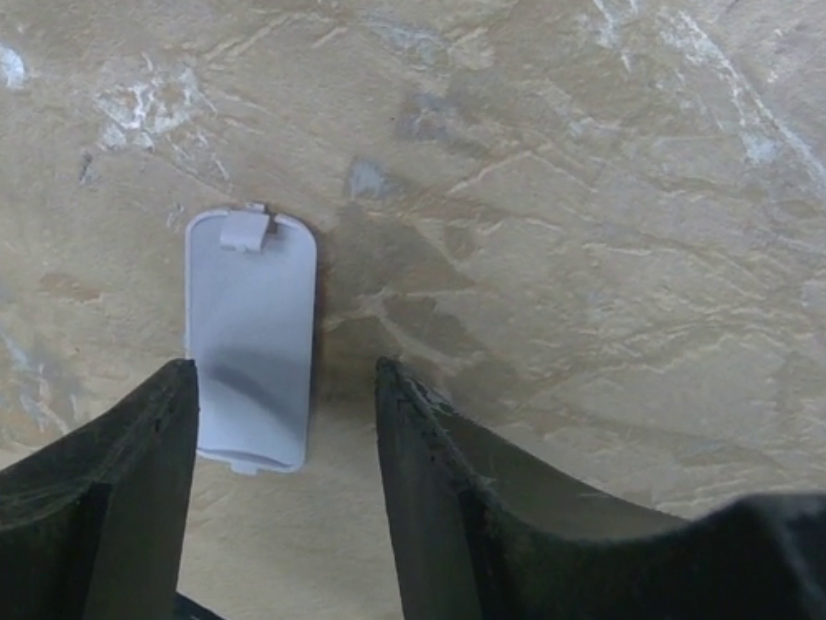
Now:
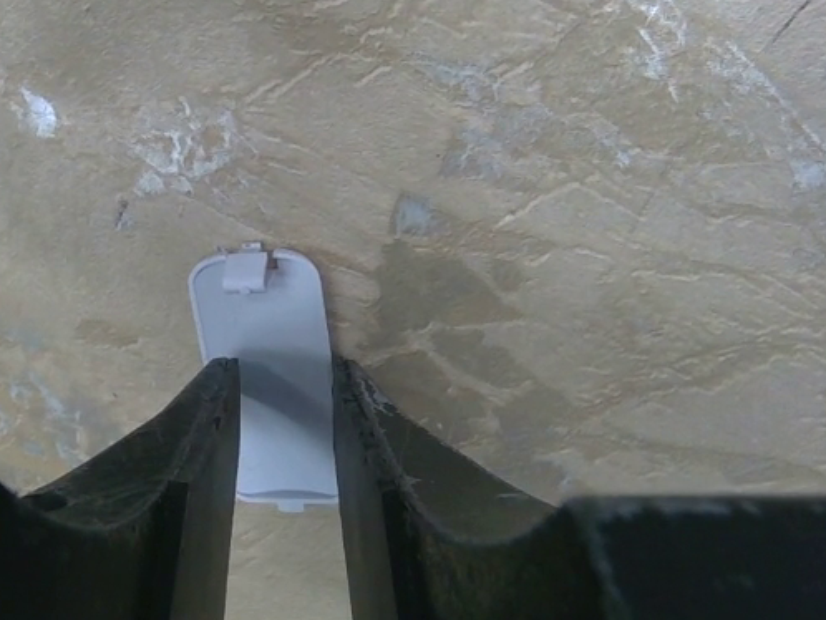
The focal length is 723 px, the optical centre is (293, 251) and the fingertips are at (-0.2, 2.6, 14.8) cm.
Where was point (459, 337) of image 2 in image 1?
[411, 304]
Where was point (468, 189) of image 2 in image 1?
[421, 154]
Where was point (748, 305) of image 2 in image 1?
[699, 283]
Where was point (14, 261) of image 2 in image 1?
out of view
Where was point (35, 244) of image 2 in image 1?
[3, 195]
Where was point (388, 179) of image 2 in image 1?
[344, 142]
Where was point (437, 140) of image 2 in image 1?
[391, 103]
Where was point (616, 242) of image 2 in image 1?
[567, 213]
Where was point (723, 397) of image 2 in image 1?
[673, 375]
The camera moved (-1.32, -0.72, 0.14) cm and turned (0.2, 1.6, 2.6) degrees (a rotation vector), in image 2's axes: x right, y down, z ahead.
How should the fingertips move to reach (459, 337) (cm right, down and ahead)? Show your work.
In image 1: (411, 304)
Lens distortion: small
With the camera's turn undone = (411, 304) rotated by (-0.2, -1.6, -2.6) degrees = (393, 301)
Shift in x = 393 - 459 = -66 px
Pixels from centre = 393 - 293 = 100 px
Depth = (focal length · move right - pixels from centre · move ahead) / shift = (723 · (-1.32) - 100 · 0.14) / (-66) = (-954.36 - 14) / (-66) = -968.36 / (-66) = 14.7 cm
Right of the camera = (x - centre x) · depth / focal length = (459 - 293) · 14.7 / 723 = 3.4 cm
Down from the camera = (y - centre y) · depth / focal length = (337 - 251) · 14.7 / 723 = 1.7 cm
Offset = (right, down, depth) - fingertips = (3.4, 1.7, 14.7) - (-0.2, 2.6, 14.8) = (3.6, -0.9, -0.1) cm
If I closed now, would that point be between the fingertips? maybe
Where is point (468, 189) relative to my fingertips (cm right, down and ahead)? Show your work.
In image 1: (421, 154)
Lens distortion: small
With the camera's turn undone = (421, 154) rotated by (-0.2, -1.6, -2.6) degrees = (396, 152)
Shift in x = 396 - 468 = -72 px
Pixels from centre = 396 - 293 = 103 px
Depth = (focal length · move right - pixels from centre · move ahead) / shift = (723 · (-1.32) - 103 · 0.14) / (-72) = (-954.36 - 14.42) / (-72) = -968.78 / (-72) = 13.5 cm
Right of the camera = (x - centre x) · depth / focal length = (468 - 293) · 13.5 / 723 = 3.3 cm
Down from the camera = (y - centre y) · depth / focal length = (189 - 251) · 13.5 / 723 = -1.2 cm
Offset = (right, down, depth) - fingertips = (3.3, -1.2, 13.5) - (-0.2, 2.6, 14.8) = (3.5, -3.8, -1.3) cm
If I closed now, would that point be between the fingertips? no
